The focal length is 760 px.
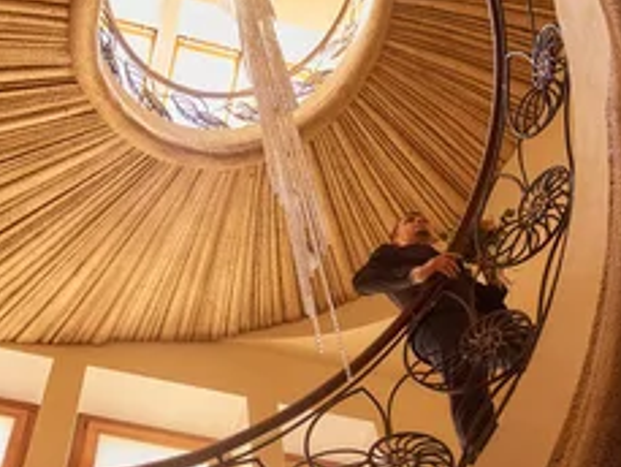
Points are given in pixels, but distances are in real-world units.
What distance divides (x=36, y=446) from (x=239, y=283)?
63.6 inches

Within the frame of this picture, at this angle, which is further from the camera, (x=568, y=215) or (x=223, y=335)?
(x=223, y=335)

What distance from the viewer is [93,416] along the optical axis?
4.51 metres

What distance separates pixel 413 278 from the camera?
2.74 meters

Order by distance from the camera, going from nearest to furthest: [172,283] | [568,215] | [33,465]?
[568,215]
[33,465]
[172,283]

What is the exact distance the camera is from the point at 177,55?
6163 mm

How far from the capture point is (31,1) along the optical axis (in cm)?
322

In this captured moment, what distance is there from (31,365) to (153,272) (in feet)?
3.08

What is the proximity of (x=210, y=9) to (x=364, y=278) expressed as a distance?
12.6 feet

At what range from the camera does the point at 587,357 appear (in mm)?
1881

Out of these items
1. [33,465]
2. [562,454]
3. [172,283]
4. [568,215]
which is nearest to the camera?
[562,454]

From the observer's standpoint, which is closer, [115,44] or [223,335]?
[115,44]

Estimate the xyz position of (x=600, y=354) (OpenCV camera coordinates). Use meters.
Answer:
(0.62, 0.28, 1.82)

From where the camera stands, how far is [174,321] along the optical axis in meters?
4.82

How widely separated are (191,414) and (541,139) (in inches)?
103

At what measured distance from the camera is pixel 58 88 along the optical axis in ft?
11.9

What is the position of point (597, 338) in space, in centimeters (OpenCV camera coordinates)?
(62, 24, 185)

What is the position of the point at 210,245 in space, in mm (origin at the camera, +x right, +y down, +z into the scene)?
(-623, 79, 4578)

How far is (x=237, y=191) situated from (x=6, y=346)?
1.68 metres

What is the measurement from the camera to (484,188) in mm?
2700

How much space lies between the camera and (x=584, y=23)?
84.3 inches

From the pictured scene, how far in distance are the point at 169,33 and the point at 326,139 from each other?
2286 millimetres

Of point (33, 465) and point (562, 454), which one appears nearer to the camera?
point (562, 454)
